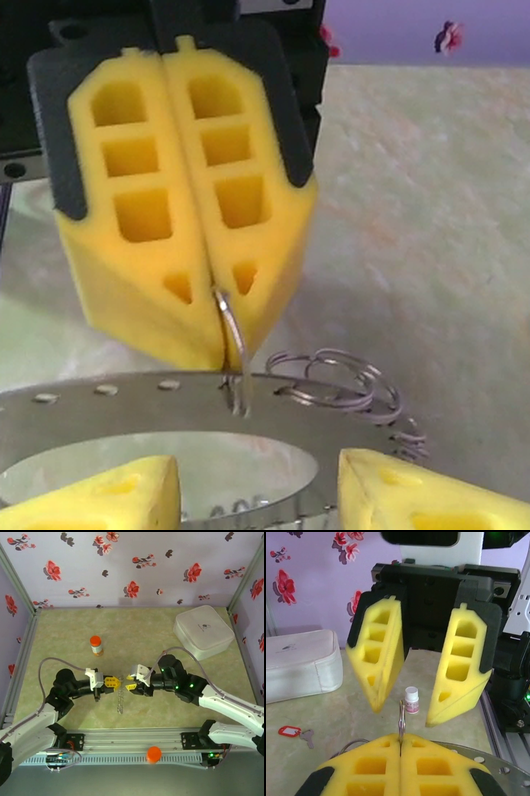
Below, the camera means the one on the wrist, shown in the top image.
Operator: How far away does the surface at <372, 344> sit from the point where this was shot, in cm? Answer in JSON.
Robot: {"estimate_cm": 38.3}
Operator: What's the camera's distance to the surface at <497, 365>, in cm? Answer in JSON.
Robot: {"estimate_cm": 38.5}
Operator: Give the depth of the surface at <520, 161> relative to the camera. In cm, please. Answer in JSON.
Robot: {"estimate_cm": 54.4}
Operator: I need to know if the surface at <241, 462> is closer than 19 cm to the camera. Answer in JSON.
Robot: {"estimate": false}
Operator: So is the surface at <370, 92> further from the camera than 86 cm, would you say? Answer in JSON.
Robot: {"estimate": false}
